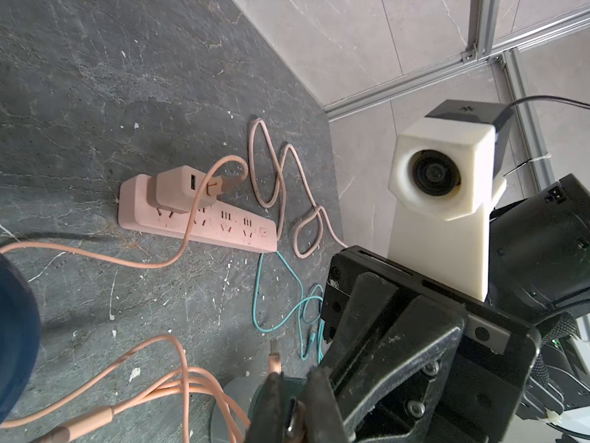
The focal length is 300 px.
- TCP delta to the pink adapter at (183, 188) (mm; positive means right and up and forward): -91, 0, 167
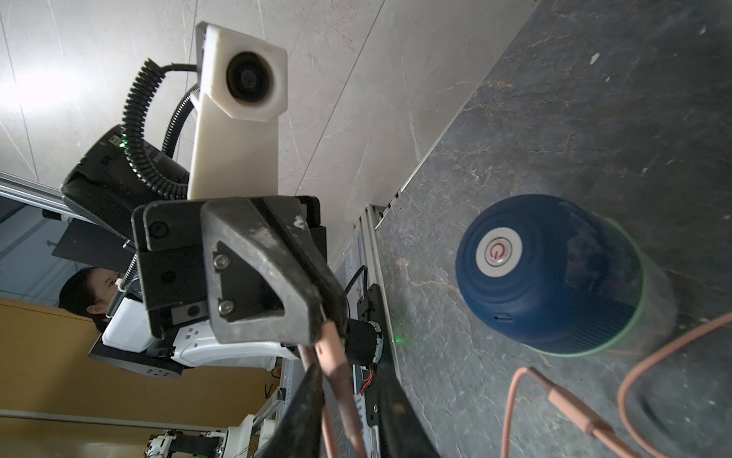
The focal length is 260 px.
- TCP delta to the navy blue cordless meat grinder at (546, 273) (mm; use signs: + is right and up and forward): 98, 11, 45
